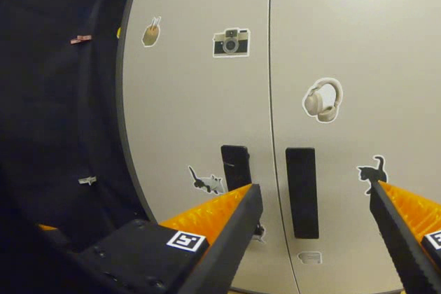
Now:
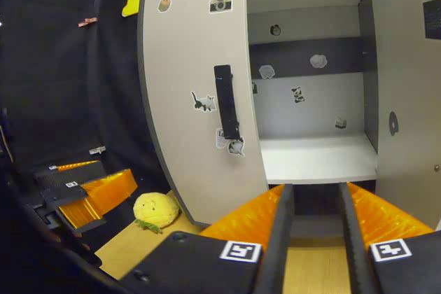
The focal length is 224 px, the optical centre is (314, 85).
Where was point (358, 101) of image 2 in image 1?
hidden
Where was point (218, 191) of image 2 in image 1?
hidden
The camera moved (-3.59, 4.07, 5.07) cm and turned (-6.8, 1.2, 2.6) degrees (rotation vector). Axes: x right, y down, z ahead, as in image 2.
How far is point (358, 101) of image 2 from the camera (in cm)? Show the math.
Same point in image 1: hidden, so can't triangulate
Depth ≈ 68.8 cm
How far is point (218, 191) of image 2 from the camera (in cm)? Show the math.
Same point in image 1: hidden, so can't triangulate
Depth ≈ 43.3 cm
